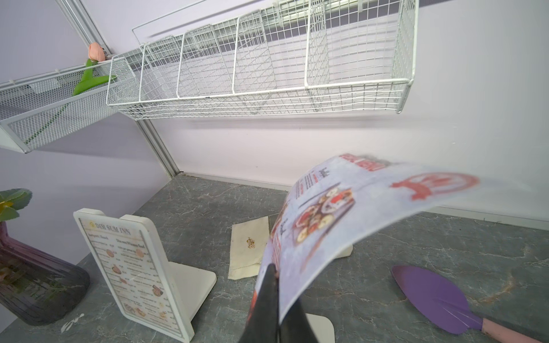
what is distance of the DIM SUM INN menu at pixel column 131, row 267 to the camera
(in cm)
29.2cm
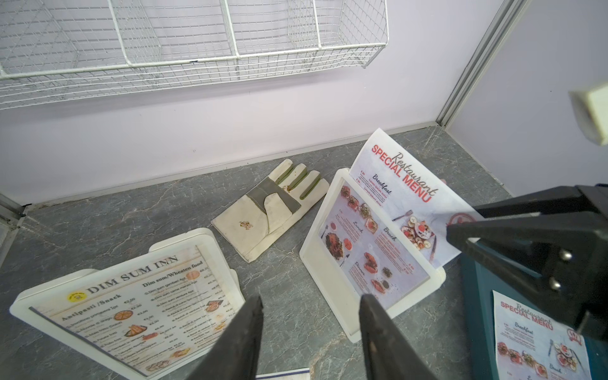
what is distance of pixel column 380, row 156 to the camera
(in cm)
22.3cm
